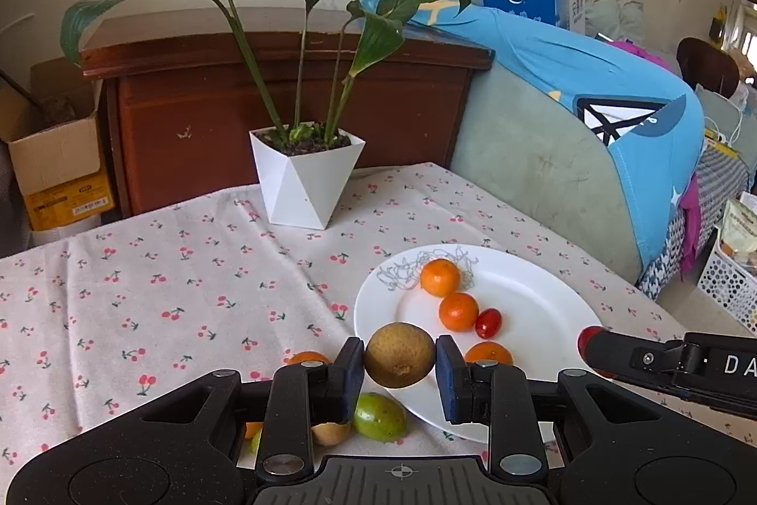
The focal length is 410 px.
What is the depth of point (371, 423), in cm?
20.6
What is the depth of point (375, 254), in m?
0.369
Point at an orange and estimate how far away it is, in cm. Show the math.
Position in the image: (439, 276)
Edge pixels: (421, 271), (459, 283)
Size in pixels = √((459 - 421)² + (283 - 271)²) = 40 px
True size ≈ 3.1 cm
Distance from the camera = focal length · true size / size in pixels = 410 · 3.1 / 40 = 31.8 cm
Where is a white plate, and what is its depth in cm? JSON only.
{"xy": [544, 318], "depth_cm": 32.4}
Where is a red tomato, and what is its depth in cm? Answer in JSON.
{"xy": [487, 323], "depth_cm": 28.8}
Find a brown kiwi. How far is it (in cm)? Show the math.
Position in the image: (400, 352)
Edge pixels: (399, 323), (399, 388)
Size in pixels = 388 - 323 = 65 px
True size ≈ 2.4 cm
Distance from the camera = focal length · true size / size in pixels = 410 · 2.4 / 65 = 15.1 cm
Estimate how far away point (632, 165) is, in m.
0.394
